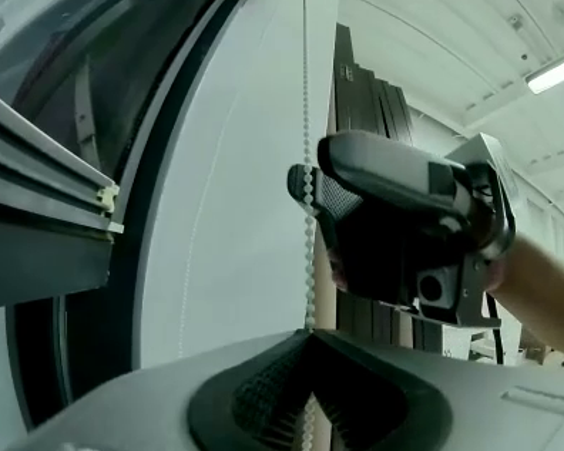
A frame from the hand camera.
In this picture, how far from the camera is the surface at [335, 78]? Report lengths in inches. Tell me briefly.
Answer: The distance from the camera to the surface at [335, 78] is 18 inches.
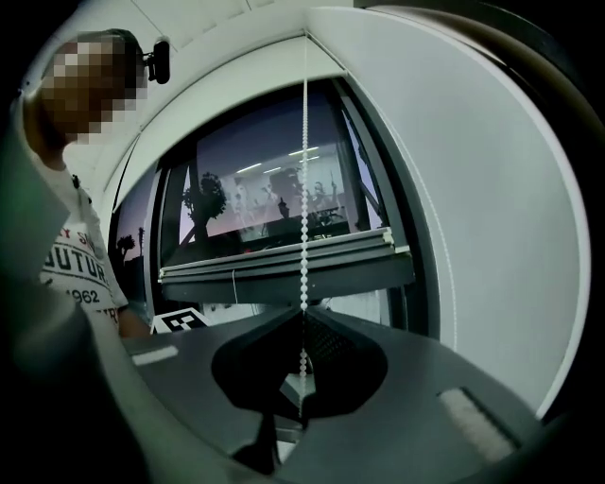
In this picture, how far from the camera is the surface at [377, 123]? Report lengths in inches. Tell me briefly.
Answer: The distance from the camera to the surface at [377, 123] is 11 inches.
